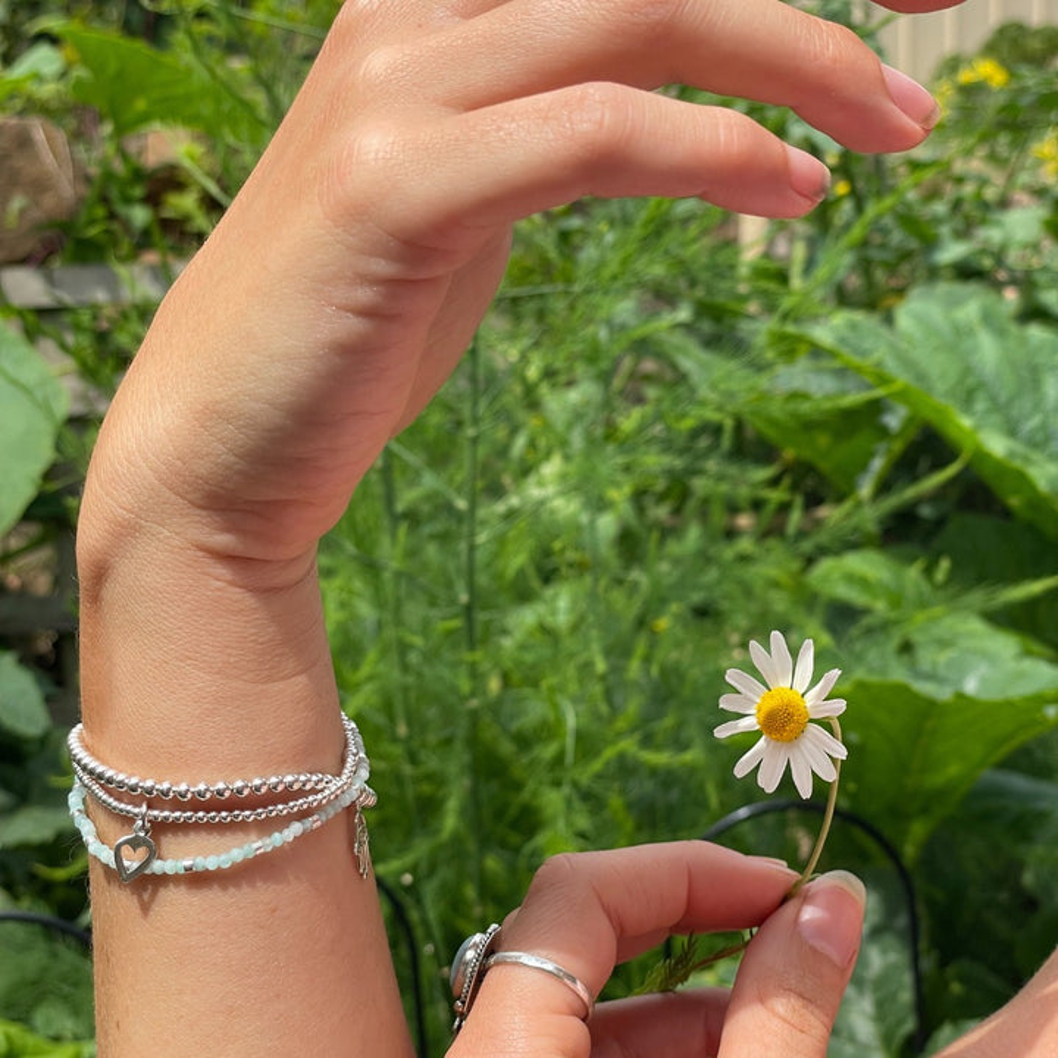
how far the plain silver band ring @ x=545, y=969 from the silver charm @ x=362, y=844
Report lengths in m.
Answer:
I get 0.055 metres.
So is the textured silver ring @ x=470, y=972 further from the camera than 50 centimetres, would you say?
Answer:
No
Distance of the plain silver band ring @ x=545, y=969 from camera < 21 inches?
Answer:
Yes
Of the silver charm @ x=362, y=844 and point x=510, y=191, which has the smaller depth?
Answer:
It's point x=510, y=191.
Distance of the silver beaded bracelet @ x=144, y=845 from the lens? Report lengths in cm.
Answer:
It's roughly 36.7 centimetres from the lens.
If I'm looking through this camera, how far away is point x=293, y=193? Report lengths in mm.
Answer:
Looks like 327 millimetres.
